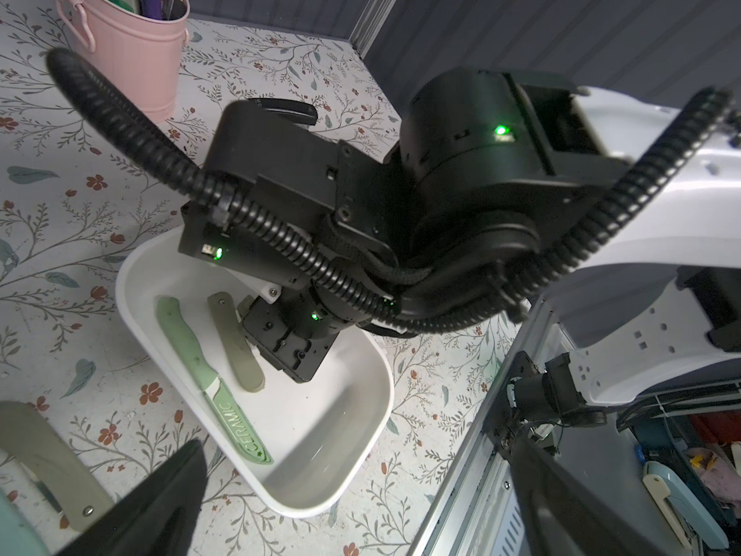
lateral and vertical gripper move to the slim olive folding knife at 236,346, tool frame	12.0 centimetres to the left, 10.9 centimetres down
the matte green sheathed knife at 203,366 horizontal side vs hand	left
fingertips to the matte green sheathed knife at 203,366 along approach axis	15.7 centimetres
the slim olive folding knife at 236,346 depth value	31.0 centimetres
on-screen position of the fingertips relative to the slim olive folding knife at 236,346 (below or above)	below
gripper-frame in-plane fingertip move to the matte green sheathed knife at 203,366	14.0 centimetres to the left, 10.8 centimetres down
